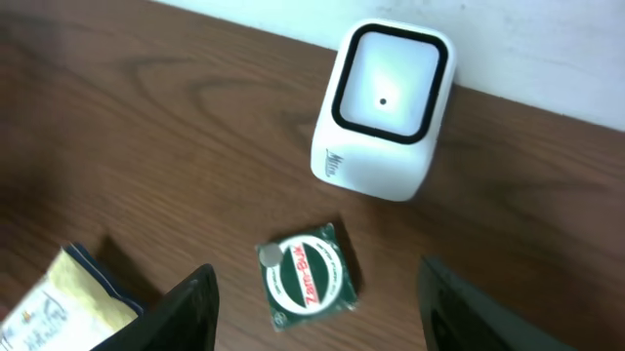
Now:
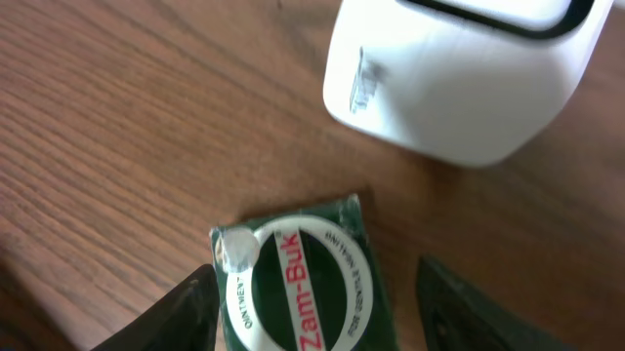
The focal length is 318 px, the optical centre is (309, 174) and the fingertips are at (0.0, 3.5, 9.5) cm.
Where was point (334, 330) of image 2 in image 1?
[323, 293]
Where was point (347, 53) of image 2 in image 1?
[320, 151]
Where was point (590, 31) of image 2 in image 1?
[430, 138]
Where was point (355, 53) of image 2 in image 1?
[324, 150]
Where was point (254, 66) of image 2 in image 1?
[271, 152]
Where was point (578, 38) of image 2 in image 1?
[424, 141]
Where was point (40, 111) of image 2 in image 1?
[149, 187]
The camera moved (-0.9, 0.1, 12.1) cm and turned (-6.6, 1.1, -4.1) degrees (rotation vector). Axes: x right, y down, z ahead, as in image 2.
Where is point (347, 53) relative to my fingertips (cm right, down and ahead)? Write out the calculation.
Match in image 1: (320, 151)
Lens distortion: small
Without the rotation = (320, 151) rotated by (6.6, -1.1, 4.1) degrees = (317, 114)
Shift in y = 114 − 53 = 61 px
Pixels from centre = 114 − 174 = -60 px
Depth = (focal length × move down − pixels from centre × move ahead) ÷ shift = (318 × 0.1 − (-60) × 12.1) ÷ 61 = (31.8 − (-726)) ÷ 61 = 757.8 ÷ 61 = 12.4 cm
Right of the camera = (x − centre x) × depth ÷ focal length = (347 − 309) × 12.4 ÷ 318 = 1.5 cm
Down from the camera = (y − centre y) × depth ÷ focal length = (53 − 174) × 12.4 ÷ 318 = -4.7 cm
From the fingertips = (right, down, depth) − fingertips = (1.5, -4.7, 12.4) − (0.0, 3.5, 9.5) = (1.5, -8.2, 2.9) cm
Between the fingers? no
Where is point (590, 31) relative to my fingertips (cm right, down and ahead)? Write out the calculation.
Match in image 1: (430, 138)
Lens distortion: small
Without the rotation = (430, 138) rotated by (6.6, -1.1, 4.1) degrees = (429, 109)
Shift in x = 429 − 590 = -161 px
Pixels from centre = 429 − 309 = 120 px
Depth = (focal length × move right − pixels from centre × move ahead) ÷ shift = (318 × (-0.9) − 120 × 12.1) ÷ (-161) = (-286.2 − 1452) ÷ (-161) = -1738.2 ÷ (-161) = 10.8 cm
Right of the camera = (x − centre x) × depth ÷ focal length = (590 − 309) × 10.8 ÷ 318 = 9.5 cm
Down from the camera = (y − centre y) × depth ÷ focal length = (31 − 174) × 10.8 ÷ 318 = -4.9 cm
From the fingertips = (right, down, depth) − fingertips = (9.5, -4.9, 10.8) − (0.0, 3.5, 9.5) = (9.5, -8.4, 1.3) cm
Between the fingers? no
